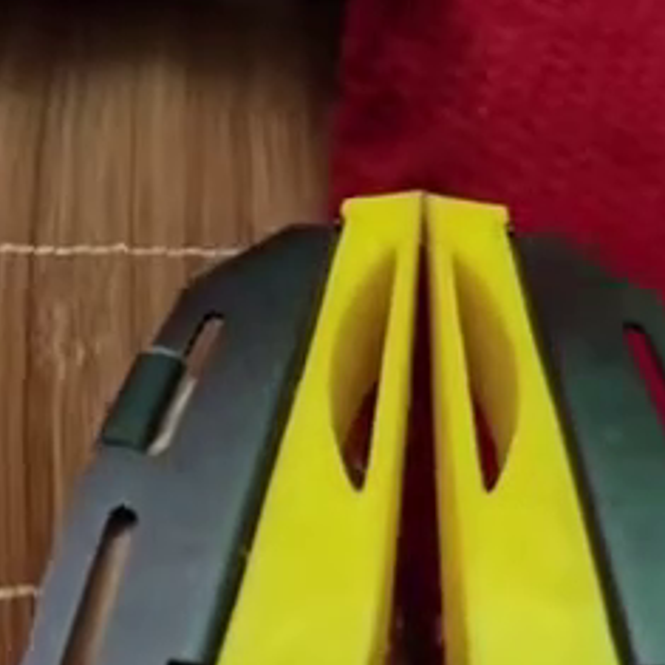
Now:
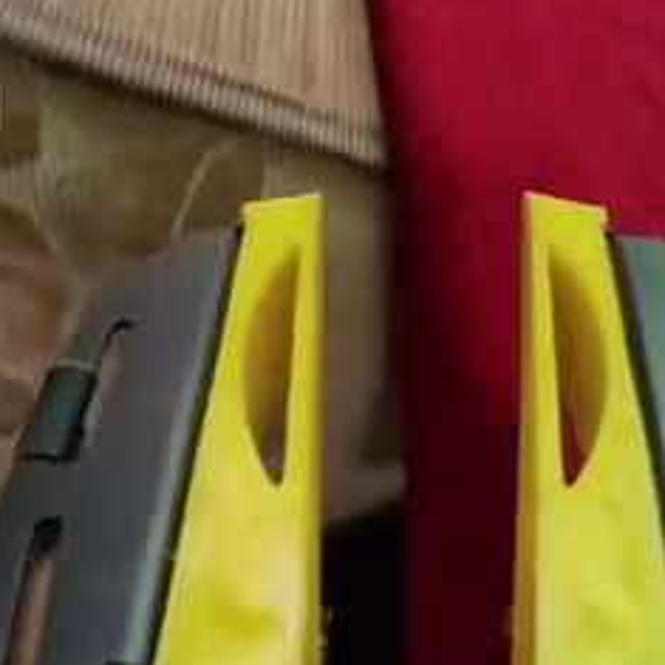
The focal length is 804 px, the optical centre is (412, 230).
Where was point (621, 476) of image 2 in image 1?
moved
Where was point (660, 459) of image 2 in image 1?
moved
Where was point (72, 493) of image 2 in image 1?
on the gripper
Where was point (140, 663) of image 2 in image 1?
on the gripper
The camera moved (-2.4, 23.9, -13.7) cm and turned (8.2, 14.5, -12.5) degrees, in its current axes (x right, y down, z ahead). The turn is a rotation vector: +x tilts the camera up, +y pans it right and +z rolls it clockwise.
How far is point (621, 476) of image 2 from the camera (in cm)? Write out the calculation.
Same point in image 1: it moved, so can't triangulate
Depth by eye: about 8.1 cm
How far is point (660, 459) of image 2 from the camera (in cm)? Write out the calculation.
Same point in image 1: it moved, so can't triangulate
Depth by eye: about 8.2 cm
